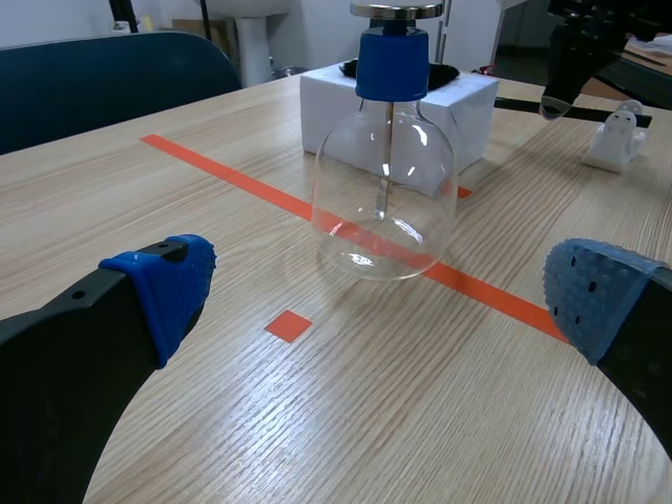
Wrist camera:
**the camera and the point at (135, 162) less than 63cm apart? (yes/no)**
yes

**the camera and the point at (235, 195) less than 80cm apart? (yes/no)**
yes

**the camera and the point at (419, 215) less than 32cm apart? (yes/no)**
yes

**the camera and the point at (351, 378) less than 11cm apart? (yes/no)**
no

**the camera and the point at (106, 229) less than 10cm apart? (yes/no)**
no

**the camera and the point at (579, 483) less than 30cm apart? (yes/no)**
yes

